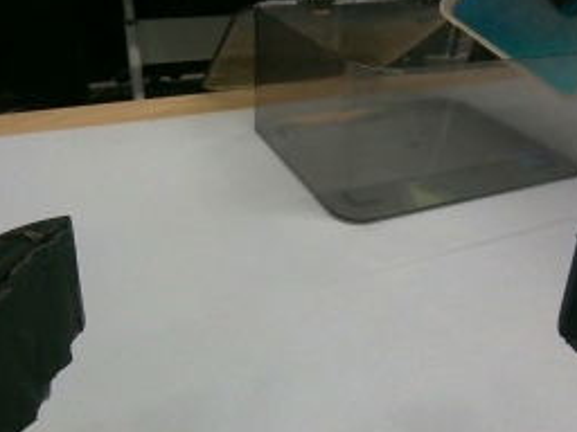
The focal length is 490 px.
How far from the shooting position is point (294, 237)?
295mm

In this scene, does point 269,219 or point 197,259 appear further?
point 269,219

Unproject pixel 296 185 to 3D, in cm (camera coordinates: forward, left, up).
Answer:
(34.4, -0.5, 2.1)

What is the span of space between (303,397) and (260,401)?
0.018 metres

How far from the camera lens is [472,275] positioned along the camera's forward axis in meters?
0.277

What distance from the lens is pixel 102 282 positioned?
0.253 metres

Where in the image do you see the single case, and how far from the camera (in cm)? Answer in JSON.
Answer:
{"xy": [542, 23], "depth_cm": 37.1}

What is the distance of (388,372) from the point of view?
0.716 feet

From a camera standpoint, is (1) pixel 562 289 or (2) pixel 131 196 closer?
(1) pixel 562 289

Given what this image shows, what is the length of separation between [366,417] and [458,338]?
0.067 metres

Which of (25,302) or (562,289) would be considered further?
(562,289)

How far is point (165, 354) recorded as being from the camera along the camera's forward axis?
218mm

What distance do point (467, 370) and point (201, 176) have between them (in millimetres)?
214

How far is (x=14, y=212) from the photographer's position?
0.298m

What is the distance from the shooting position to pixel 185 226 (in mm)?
298

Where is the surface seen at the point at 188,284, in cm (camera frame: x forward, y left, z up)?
(25.6, 5.3, -3.6)

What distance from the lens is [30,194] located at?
1.031 feet

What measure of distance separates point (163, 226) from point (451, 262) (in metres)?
0.173
